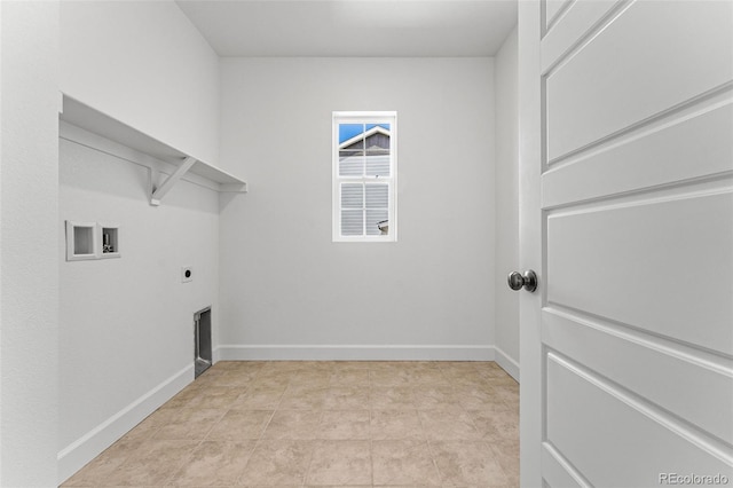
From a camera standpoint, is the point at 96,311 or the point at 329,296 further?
the point at 329,296

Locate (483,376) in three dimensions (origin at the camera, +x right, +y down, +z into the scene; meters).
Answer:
(0.97, 1.09, 2.96)

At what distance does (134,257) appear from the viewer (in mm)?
2168

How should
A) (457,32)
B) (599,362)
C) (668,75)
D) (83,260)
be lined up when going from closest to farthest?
(668,75)
(599,362)
(83,260)
(457,32)

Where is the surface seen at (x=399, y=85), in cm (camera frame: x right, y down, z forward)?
(31, -149, 338)

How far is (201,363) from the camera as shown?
10.2 feet

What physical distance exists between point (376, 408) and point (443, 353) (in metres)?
1.19

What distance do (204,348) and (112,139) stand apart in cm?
194

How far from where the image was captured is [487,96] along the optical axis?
3.37 metres

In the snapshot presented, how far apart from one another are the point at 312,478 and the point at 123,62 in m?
2.47

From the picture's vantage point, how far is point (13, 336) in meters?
0.64

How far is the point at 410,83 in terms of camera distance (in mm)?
3379

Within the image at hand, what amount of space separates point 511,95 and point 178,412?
3.43 m

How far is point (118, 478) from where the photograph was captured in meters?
1.67

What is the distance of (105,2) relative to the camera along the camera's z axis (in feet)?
6.35

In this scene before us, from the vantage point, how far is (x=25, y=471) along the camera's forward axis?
0.68 metres

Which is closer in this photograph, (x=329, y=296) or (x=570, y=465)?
(x=570, y=465)

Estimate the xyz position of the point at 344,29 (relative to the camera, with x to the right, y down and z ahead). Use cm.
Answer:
(-18, -177, 295)

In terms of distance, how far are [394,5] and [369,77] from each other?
755 millimetres

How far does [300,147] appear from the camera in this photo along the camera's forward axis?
338 centimetres

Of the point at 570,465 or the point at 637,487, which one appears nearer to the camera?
the point at 637,487

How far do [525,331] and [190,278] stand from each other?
259cm

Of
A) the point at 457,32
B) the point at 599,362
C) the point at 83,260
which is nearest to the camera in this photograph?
the point at 599,362
